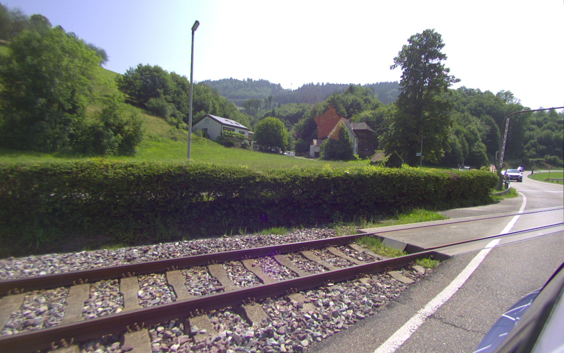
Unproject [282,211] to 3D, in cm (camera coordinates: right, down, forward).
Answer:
(13, 104, 831)

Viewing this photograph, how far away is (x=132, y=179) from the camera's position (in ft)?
20.8

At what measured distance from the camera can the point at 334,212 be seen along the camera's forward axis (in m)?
9.17

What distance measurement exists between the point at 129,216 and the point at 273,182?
11.5 feet

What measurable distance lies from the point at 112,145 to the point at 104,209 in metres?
41.3

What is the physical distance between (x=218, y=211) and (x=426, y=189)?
804cm

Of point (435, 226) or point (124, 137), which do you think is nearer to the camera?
point (435, 226)

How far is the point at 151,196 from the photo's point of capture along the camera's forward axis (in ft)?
21.4

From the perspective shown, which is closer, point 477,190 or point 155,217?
point 155,217

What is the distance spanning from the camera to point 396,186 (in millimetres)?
10094

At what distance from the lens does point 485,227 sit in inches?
298

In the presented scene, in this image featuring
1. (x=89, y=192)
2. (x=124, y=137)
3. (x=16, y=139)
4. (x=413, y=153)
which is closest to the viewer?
(x=89, y=192)

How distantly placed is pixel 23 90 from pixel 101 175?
141ft

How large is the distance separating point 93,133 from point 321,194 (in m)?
43.2

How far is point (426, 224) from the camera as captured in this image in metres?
7.95

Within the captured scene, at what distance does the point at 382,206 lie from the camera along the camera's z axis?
33.6 feet

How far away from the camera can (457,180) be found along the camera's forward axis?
1229 cm

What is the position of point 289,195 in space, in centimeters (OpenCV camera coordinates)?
(33, 60, 823)

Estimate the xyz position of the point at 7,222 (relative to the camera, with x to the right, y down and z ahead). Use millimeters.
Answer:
(-5211, 921, 5616)

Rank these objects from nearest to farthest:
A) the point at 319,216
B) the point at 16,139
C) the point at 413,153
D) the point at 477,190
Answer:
the point at 319,216, the point at 477,190, the point at 16,139, the point at 413,153

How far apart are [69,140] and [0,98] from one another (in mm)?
7979

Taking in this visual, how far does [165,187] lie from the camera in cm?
687

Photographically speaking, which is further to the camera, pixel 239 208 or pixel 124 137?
pixel 124 137
